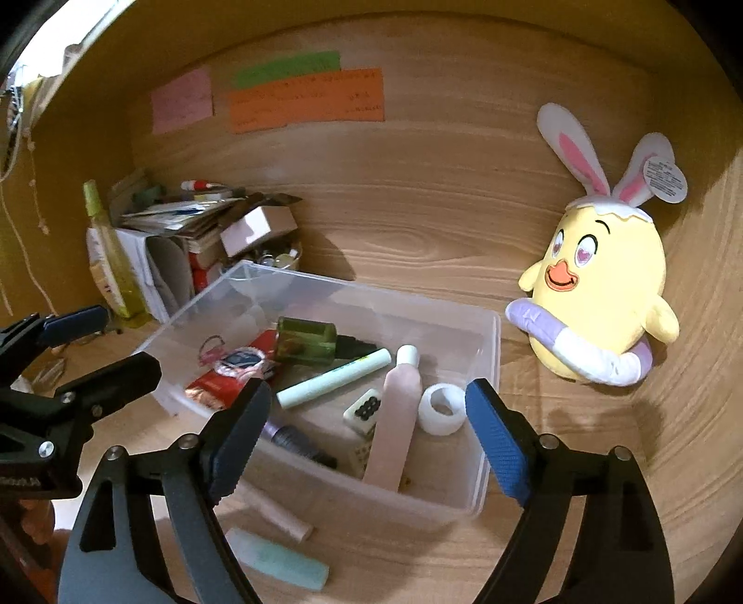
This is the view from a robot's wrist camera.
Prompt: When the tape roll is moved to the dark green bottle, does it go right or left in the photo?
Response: left

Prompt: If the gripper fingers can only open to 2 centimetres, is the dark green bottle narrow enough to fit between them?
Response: no

